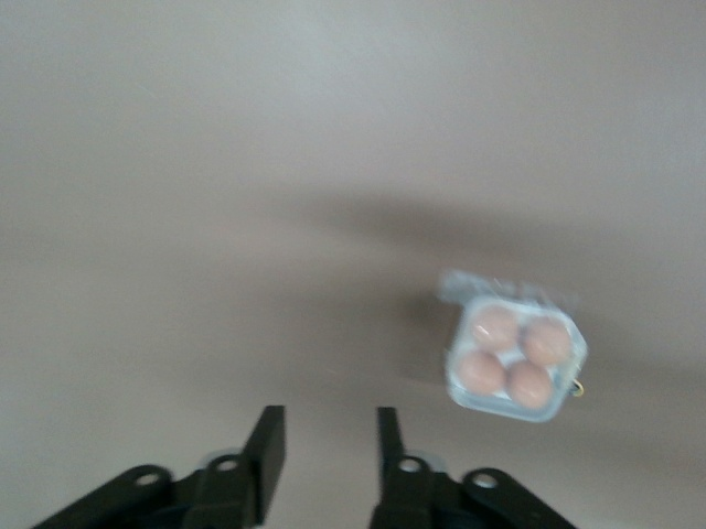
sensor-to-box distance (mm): 393
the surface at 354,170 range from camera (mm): 373
